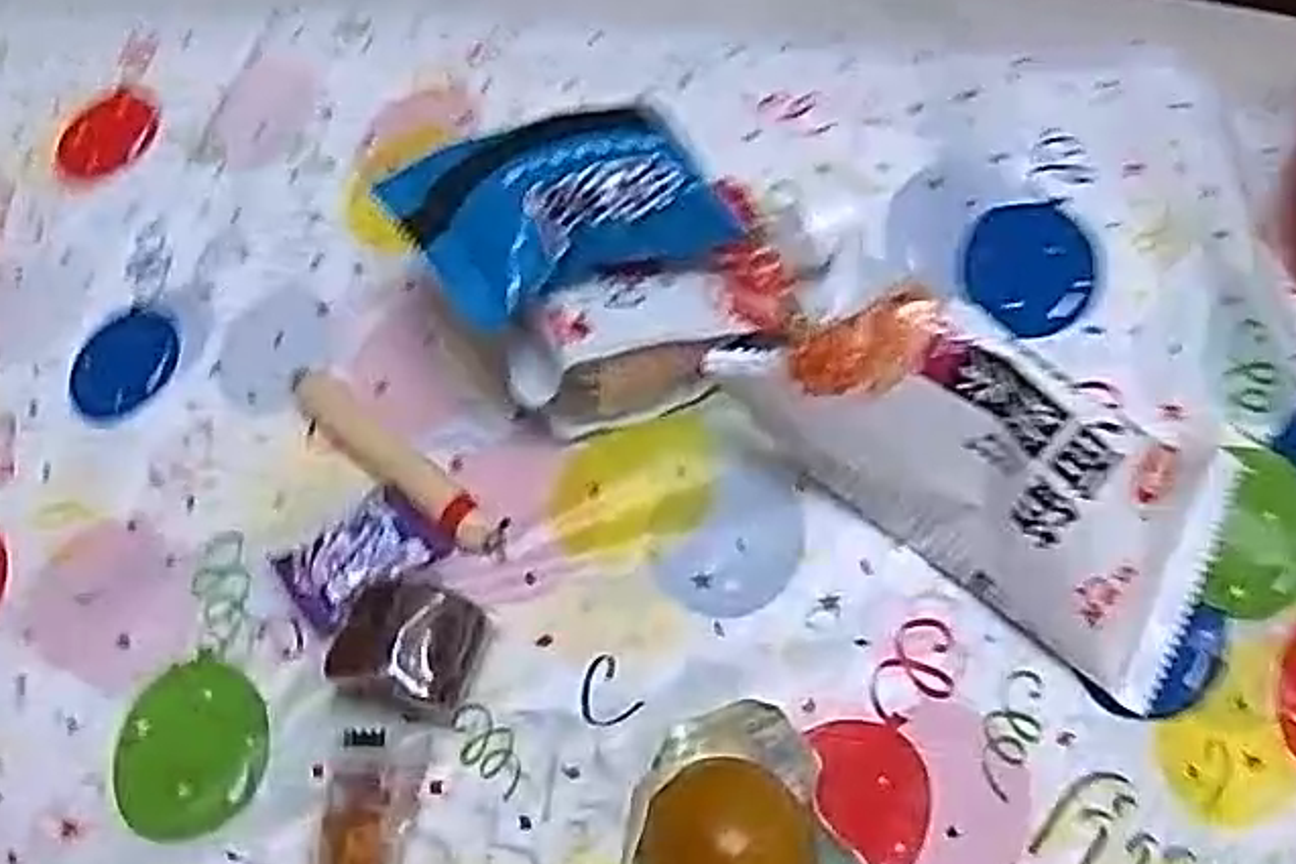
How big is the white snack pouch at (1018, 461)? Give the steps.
Actual size ≈ 11.1 cm
Edge pixels: (831, 325), (1194, 590)
Apparent size = √((1194 - 831)² + (590 - 325)²) = 449 px
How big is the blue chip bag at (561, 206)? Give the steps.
Actual size ≈ 7.4 cm
Edge pixels: (424, 255), (693, 161)
Apparent size = √((693 - 424)² + (255 - 161)²) = 285 px
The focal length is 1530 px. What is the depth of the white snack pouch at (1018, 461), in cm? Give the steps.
Depth = focal length · actual size / apparent size = 1530 · 11.1 / 449 = 37.8 cm
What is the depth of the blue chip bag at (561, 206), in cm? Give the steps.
Depth = focal length · actual size / apparent size = 1530 · 7.4 / 285 = 39.7 cm
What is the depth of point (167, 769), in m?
0.388
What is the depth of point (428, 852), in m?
0.367
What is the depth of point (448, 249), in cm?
38.9
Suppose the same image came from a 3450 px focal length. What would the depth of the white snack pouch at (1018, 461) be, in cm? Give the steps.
Depth = focal length · actual size / apparent size = 3450 · 11.1 / 449 = 85.3 cm
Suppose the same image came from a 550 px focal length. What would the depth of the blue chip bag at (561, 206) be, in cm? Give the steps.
Depth = focal length · actual size / apparent size = 550 · 7.4 / 285 = 14.3 cm
